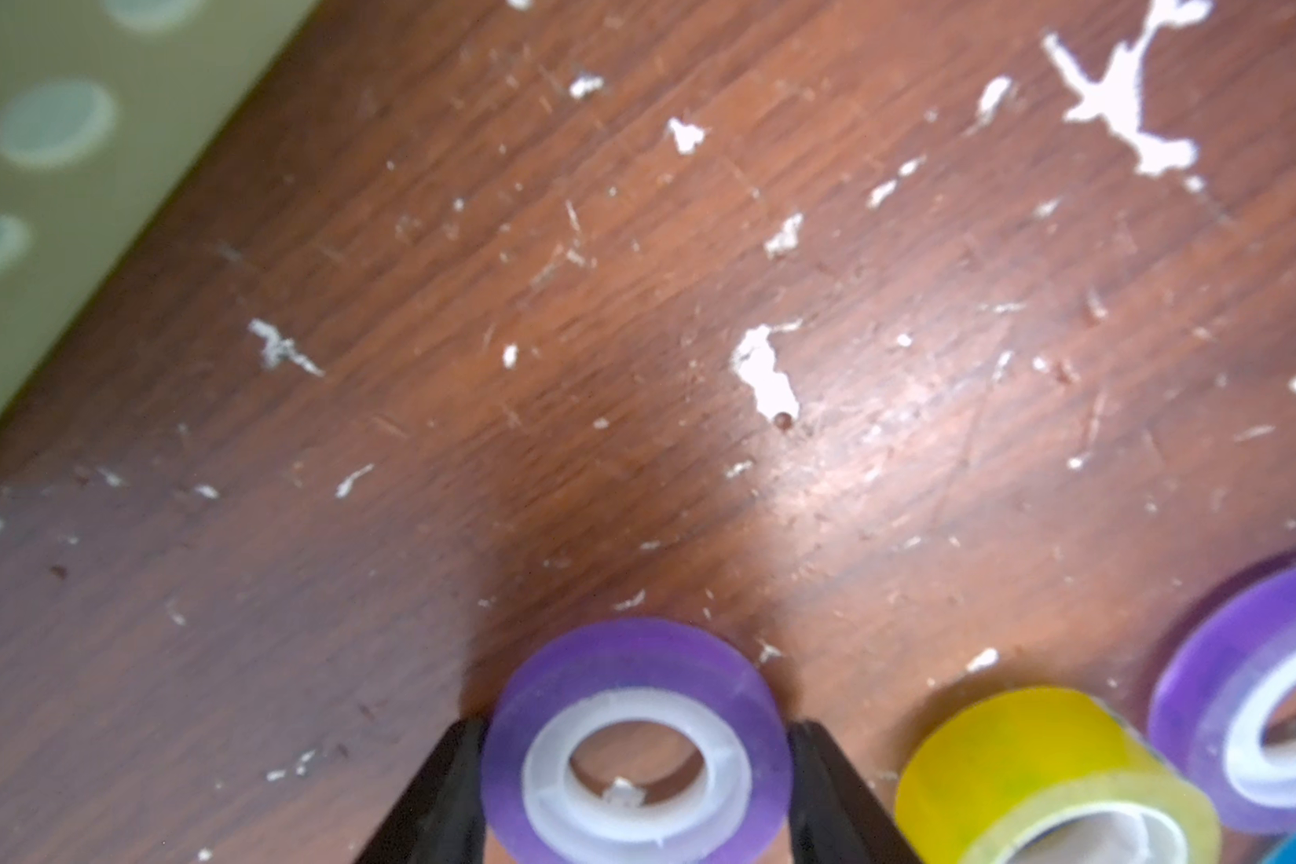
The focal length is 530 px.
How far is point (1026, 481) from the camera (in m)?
0.086
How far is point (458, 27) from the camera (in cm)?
6.2
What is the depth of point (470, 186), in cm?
6.7
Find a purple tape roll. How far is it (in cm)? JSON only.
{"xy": [635, 669], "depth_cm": 8.1}
